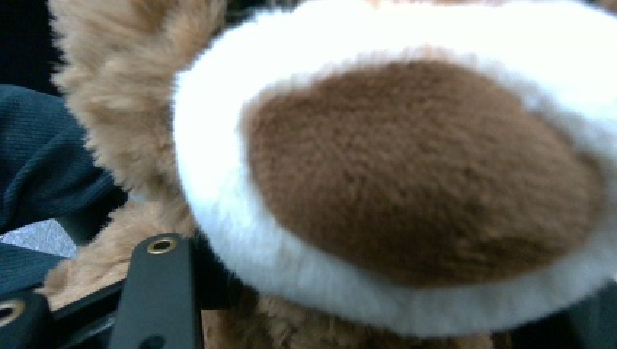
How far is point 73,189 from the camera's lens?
30.9cm

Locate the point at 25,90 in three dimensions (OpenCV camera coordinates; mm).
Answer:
(-270, -80, 300)

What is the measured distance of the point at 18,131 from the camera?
0.921 ft

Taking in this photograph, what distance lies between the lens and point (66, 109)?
0.305 metres

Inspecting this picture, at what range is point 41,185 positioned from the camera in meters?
0.292

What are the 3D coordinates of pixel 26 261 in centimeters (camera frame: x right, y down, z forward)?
(-22.6, 7.0, 25.3)

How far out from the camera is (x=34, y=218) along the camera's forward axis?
30.7cm

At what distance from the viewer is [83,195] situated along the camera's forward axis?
0.314 metres

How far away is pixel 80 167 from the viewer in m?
0.304

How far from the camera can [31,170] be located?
28.1 centimetres

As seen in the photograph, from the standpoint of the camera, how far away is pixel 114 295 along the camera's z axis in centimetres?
7.7
